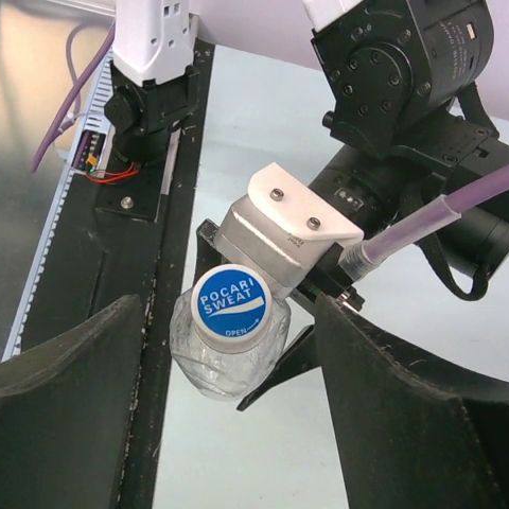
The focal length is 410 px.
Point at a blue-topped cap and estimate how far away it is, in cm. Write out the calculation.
Position in the image: (230, 296)
Edges: (231, 264), (231, 352)
Span in the image = 352 - 264 = 88 px
Real span ≈ 3.3 cm
Depth = focal length · real span / span in the image = 410 · 3.3 / 88 = 15.4 cm
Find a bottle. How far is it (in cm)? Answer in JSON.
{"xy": [228, 322], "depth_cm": 14.3}
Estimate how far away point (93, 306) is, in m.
0.434
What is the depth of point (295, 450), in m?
0.415
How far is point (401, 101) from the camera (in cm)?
20.1
